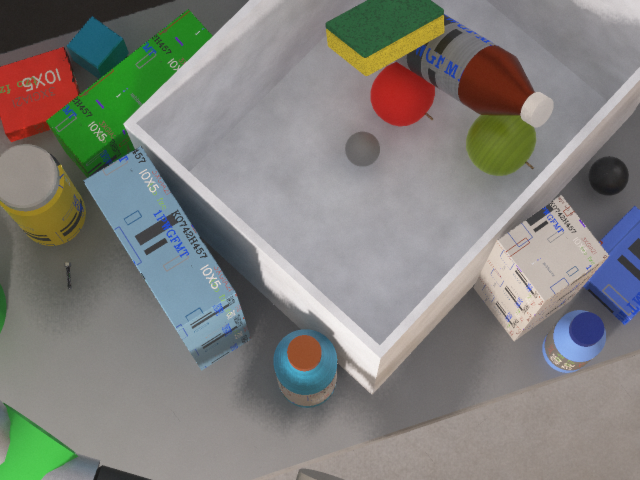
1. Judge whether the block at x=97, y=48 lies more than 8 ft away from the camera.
no
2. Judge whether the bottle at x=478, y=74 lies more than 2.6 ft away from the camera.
yes
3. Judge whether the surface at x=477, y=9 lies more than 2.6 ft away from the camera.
yes
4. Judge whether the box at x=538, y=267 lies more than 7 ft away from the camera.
no
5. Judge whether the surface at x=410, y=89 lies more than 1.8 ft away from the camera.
yes
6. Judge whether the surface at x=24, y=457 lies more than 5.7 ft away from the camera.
no
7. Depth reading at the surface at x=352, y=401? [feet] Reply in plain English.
It's 4.2 ft away.
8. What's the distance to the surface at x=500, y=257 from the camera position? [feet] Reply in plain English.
3.8 ft from the camera.
